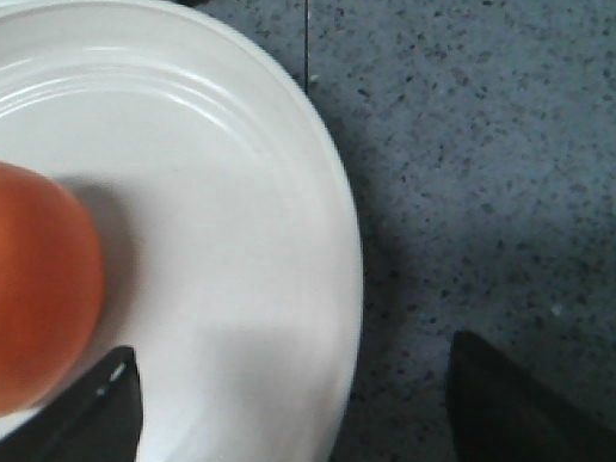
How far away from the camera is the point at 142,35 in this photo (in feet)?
0.63

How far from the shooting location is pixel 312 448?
0.13 meters

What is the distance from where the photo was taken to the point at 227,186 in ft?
0.59

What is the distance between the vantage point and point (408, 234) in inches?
6.69

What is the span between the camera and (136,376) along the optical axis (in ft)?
0.35

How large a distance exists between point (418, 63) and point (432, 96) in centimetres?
1.3

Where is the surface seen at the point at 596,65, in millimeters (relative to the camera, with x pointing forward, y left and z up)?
(179, -86, 49)

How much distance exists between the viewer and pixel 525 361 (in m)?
0.15

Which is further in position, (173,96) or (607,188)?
(173,96)

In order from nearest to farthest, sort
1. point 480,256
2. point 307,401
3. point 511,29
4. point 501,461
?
point 501,461, point 307,401, point 480,256, point 511,29

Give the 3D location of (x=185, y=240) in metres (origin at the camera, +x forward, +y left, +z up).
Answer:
(0.179, 0.038, -0.003)

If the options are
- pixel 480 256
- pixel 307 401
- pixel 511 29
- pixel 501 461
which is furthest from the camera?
pixel 511 29

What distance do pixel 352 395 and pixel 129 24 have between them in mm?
137

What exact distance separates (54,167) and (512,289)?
0.496 feet

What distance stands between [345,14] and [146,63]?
0.230 feet

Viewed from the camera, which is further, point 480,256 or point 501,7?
point 501,7

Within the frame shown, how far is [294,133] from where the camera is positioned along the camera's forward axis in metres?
0.16

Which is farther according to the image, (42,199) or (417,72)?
(417,72)

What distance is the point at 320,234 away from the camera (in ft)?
0.51

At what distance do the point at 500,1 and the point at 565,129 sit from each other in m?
0.05

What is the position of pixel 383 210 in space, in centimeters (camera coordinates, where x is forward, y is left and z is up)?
(17.4, -2.2, 0.6)

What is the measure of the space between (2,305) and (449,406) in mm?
99

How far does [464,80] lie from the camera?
0.18 meters
